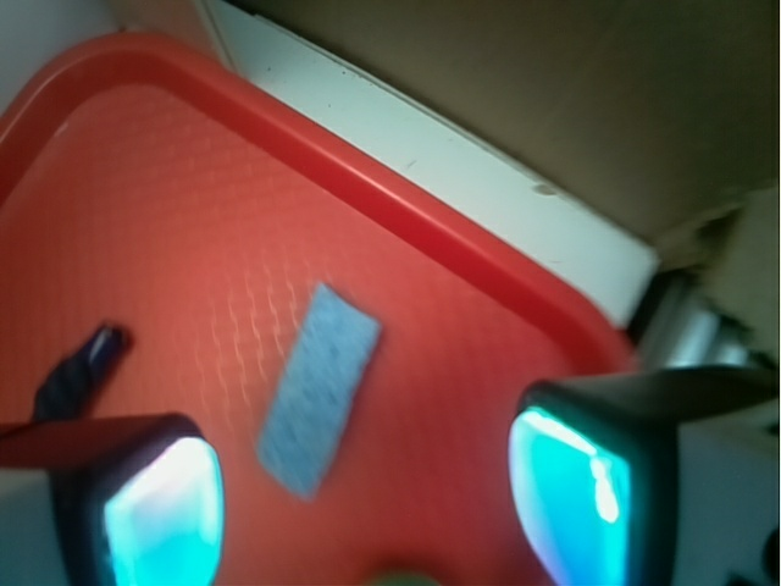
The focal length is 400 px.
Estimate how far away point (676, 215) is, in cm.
15.2
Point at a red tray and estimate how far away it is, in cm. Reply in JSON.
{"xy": [179, 208], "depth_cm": 17.1}
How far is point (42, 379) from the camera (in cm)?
16.0
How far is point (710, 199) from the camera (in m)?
0.135
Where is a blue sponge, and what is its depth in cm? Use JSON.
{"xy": [297, 446], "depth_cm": 13.6}
